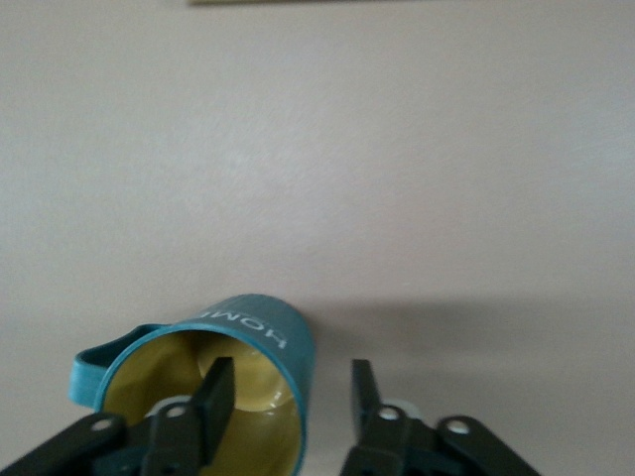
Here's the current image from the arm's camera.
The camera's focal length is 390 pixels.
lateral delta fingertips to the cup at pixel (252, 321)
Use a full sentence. Measured left/right from the fingertips, the cup at pixel (252, 321) sits 2.0 centimeters to the left.
